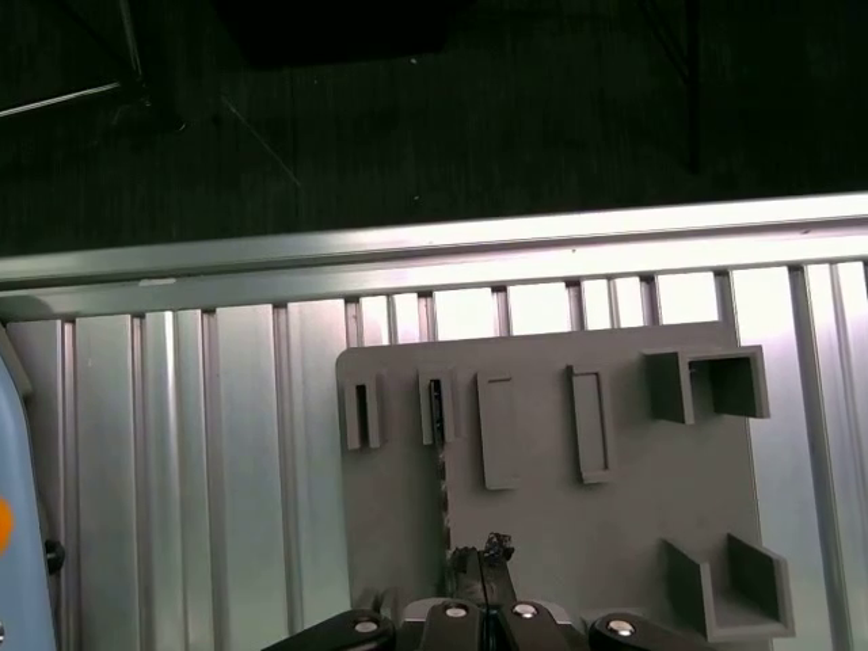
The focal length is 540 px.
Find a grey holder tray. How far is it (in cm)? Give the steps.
Pixel: (592, 446)
Endpoints: (346, 514), (753, 484)
Apparent size = sqrt((753 - 346)^2 + (514 - 484)^2) = 408 px
True size: about 20.9 cm
Depth = focal length * true size / apparent size = 540 * 20.9 / 408 = 27.7 cm
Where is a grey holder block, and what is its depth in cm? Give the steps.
Pixel: (739, 604)
Endpoints: (669, 595), (788, 582)
Apparent size = sqrt((788 - 669)^2 + (595 - 582)^2) = 120 px
True size: about 5.3 cm
Depth = focal length * true size / apparent size = 540 * 5.3 / 120 = 23.9 cm
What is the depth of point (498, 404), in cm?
26.8
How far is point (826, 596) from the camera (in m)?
0.274
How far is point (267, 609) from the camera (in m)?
0.280
